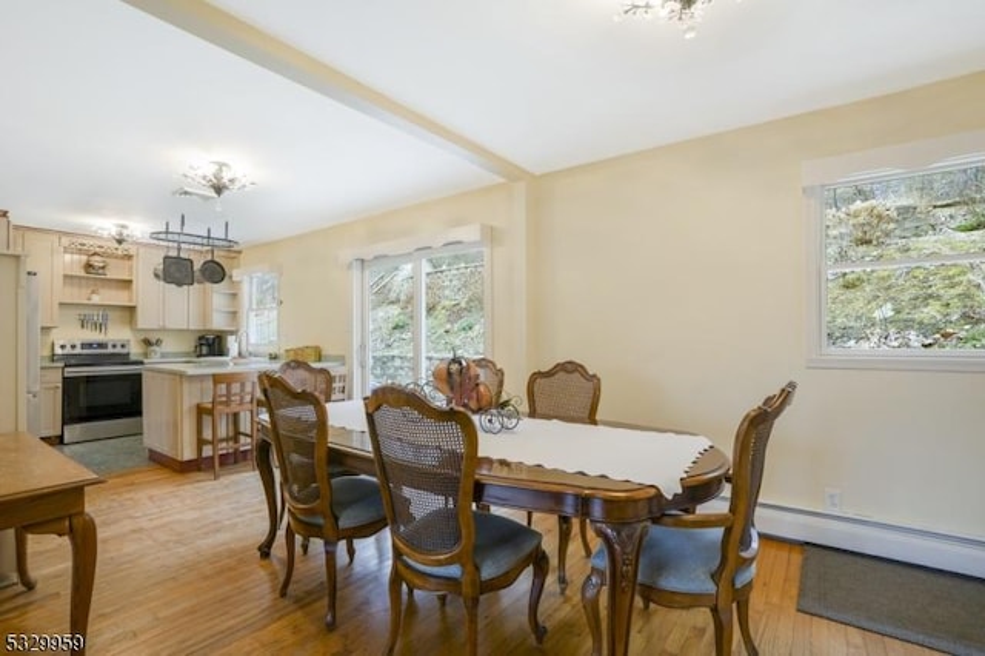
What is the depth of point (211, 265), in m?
4.766
